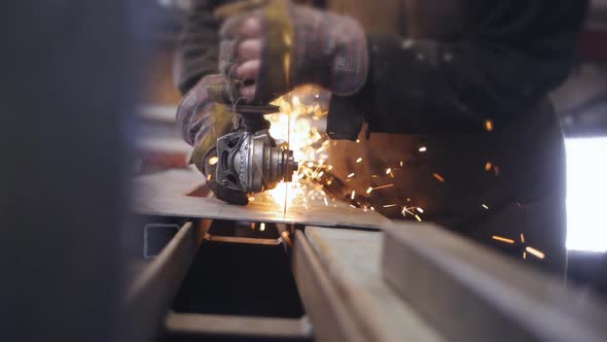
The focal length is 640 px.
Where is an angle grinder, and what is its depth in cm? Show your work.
Pixel: (253, 155)
Edge pixels: (250, 105), (255, 192)
Apparent size = sqrt((255 - 250)^2 + (192 - 105)^2) = 87 px
Real size ≈ 10.0 cm
Distance = focal length * real size / apparent size = 640 * 10.0 / 87 = 73.6 cm
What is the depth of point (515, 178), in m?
0.73
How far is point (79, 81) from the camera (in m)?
0.42
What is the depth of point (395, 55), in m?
0.65
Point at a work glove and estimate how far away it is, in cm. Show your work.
Pixel: (208, 132)
Edge pixels: (198, 82), (222, 200)
Apparent size = sqrt((222 - 198)^2 + (200 - 82)^2) = 120 px
Real size ≈ 15.8 cm
Distance = focal length * real size / apparent size = 640 * 15.8 / 120 = 84.3 cm
